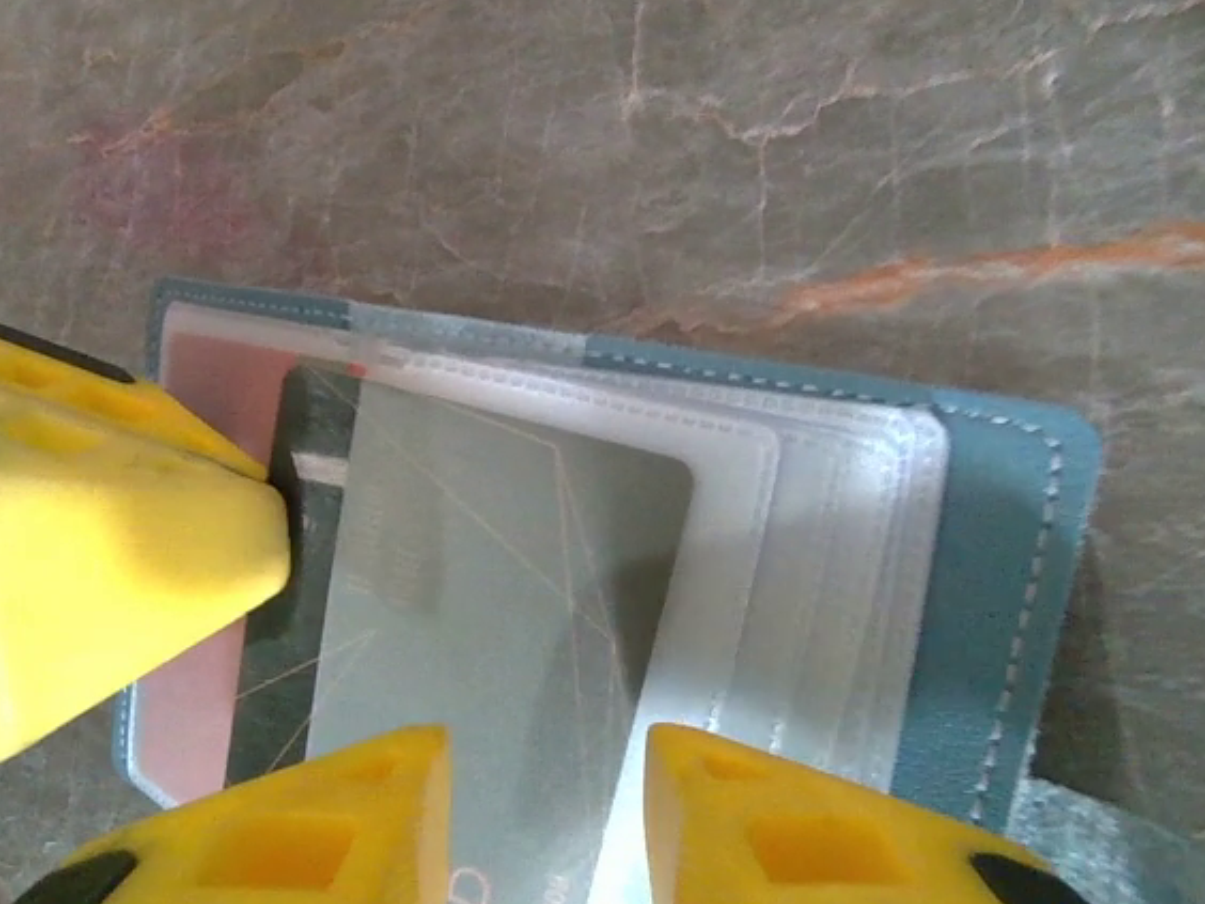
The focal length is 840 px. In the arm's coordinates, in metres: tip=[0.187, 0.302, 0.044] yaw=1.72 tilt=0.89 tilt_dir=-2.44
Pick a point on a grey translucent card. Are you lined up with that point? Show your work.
Grey translucent card: pixel (496, 608)
Going straight down, the gripper lands at: (615, 754)
Gap right in the image ≈ -0.015 m
Gap up in the image ≈ 0.018 m
Image right, in the arm's axes = (cos(yaw), sin(yaw)) = (cos(1.72), sin(1.72)) = (-0.149, 0.989)
Image up, in the arm's axes = (-sin(yaw), cos(yaw)) = (-0.989, -0.149)
Move = gap right × image right + gap up × image up = -0.015 × (-0.149, 0.989) + 0.018 × (-0.989, -0.149) = (-0.016, -0.018) m
New position = tip + move = (0.187, 0.302) + (-0.016, -0.018) = (0.171, 0.284) m
Distance to move = √((-0.016)² + (-0.018)²) = 0.024 m
Lined up (within 0.02 m)? 0.024 ≥ 0.02, so no
